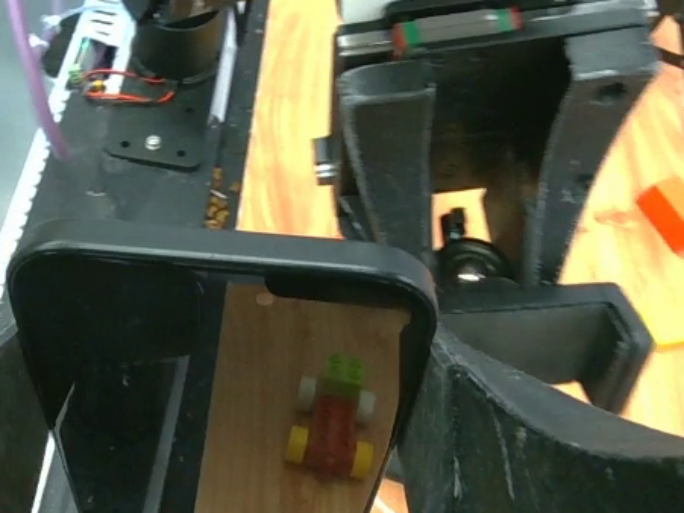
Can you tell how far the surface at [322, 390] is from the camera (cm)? 12.3
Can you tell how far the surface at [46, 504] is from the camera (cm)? 33.5
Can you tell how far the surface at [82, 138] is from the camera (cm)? 44.2
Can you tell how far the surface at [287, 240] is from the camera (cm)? 10.9
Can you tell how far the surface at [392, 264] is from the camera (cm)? 10.8
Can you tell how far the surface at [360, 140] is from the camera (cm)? 16.8
